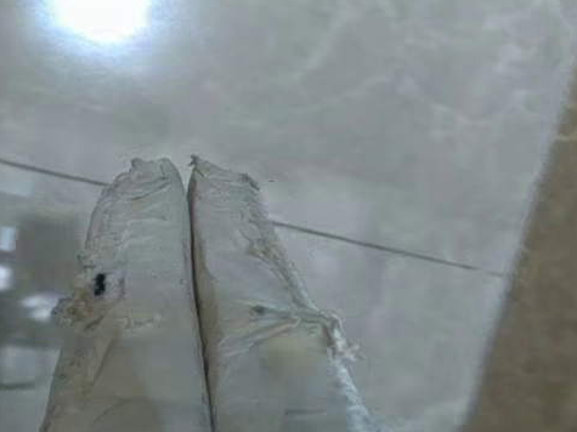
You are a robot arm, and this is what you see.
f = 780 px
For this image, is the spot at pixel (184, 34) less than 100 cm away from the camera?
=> Yep
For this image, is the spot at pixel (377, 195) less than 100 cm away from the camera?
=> Yep
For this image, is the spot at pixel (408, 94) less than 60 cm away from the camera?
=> Nope
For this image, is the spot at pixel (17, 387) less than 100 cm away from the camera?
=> Yep
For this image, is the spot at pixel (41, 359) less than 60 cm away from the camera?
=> Nope
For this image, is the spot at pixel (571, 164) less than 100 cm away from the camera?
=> Yep
